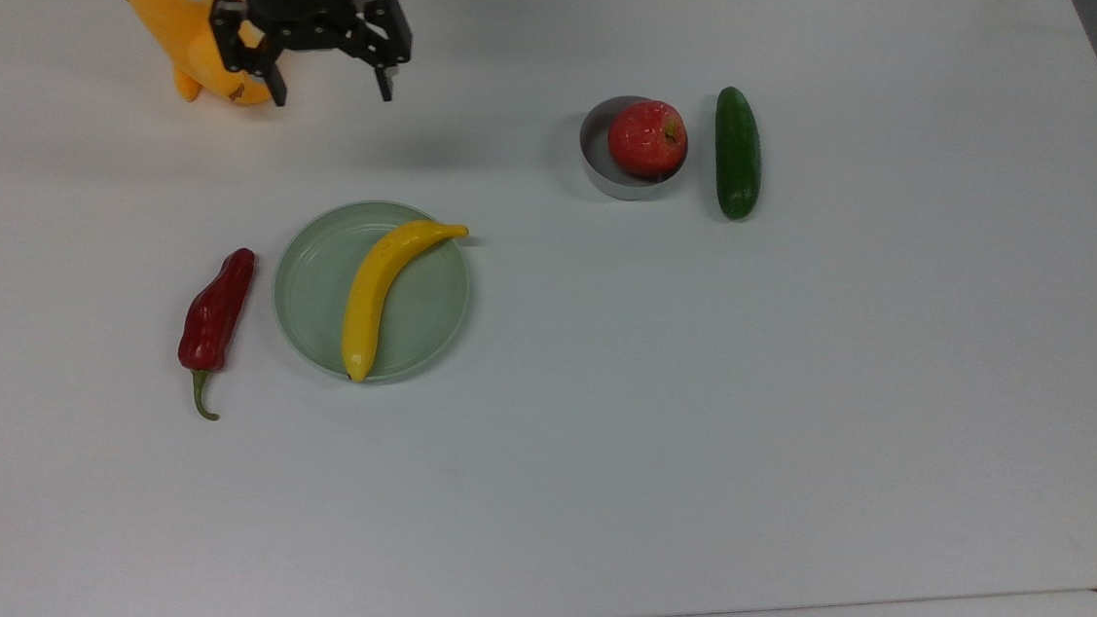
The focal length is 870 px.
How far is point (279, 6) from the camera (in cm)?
61.3
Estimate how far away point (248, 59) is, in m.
0.700
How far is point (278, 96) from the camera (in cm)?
73.2
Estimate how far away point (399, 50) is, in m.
0.680
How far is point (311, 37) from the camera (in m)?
0.672
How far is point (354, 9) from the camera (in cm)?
65.5
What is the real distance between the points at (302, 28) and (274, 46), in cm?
2.7
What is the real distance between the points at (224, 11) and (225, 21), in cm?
0.9
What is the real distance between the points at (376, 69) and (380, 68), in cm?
0.5
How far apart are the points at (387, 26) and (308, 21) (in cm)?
6.1
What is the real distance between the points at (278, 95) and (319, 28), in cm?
10.0
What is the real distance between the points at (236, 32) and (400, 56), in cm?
12.7
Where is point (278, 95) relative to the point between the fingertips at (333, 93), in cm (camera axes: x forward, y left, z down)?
-0.9, 4.4, 0.3
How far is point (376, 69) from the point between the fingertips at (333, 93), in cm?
5.9
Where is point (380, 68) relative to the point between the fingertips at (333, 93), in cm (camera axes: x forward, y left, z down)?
-4.3, -4.6, -1.2
